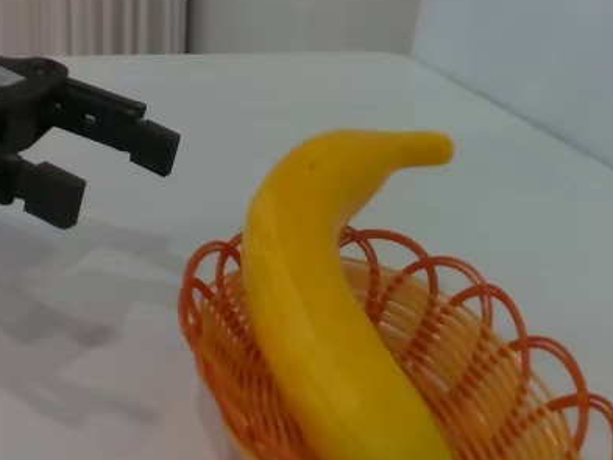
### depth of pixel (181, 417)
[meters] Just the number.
0.334

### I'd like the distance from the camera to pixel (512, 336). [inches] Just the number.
16.0

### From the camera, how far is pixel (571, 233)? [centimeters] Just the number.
51.4

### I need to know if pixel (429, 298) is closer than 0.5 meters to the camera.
Yes

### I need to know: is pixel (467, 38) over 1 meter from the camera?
No

